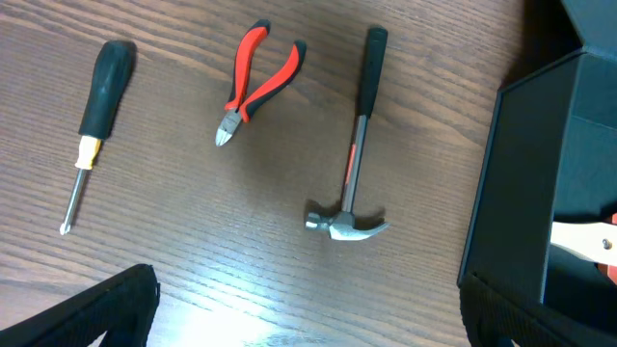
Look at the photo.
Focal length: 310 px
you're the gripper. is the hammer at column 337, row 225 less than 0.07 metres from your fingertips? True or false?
false

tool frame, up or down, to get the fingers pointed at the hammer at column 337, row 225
down

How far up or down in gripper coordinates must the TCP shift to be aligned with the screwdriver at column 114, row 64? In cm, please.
4.3 up

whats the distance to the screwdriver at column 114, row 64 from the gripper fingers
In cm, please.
23.3

